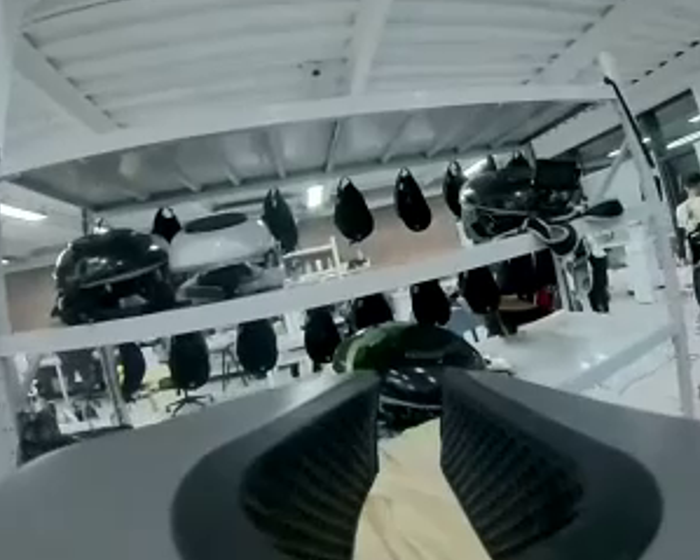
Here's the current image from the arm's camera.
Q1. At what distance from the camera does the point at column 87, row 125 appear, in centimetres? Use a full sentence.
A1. From the lens, the point at column 87, row 125 is about 207.4 centimetres away.

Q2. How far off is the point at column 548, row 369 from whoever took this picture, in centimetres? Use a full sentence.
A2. The point at column 548, row 369 is at a depth of 97.3 centimetres.

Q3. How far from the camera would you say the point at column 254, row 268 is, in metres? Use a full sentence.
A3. In camera coordinates, the point at column 254, row 268 has a depth of 0.889 metres.

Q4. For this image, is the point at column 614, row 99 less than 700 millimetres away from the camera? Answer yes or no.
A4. No

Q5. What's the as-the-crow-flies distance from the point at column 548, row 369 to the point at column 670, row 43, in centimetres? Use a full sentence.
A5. The direct distance between the point at column 548, row 369 and the point at column 670, row 43 works out to 375.4 centimetres.

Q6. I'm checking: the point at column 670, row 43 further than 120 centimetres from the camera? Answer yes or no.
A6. Yes

